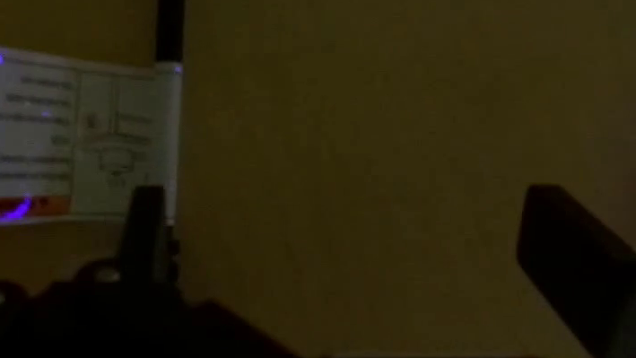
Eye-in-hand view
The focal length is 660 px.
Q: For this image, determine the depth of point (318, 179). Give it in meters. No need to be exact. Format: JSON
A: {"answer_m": 0.21}
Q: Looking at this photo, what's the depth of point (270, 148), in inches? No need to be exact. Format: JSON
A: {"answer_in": 8}
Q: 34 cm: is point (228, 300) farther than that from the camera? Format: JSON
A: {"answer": false}
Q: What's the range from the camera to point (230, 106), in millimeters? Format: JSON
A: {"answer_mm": 196}
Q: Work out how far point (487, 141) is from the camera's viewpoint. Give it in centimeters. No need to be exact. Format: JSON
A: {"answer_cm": 23}
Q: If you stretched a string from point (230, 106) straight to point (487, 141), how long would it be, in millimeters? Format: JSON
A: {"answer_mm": 90}
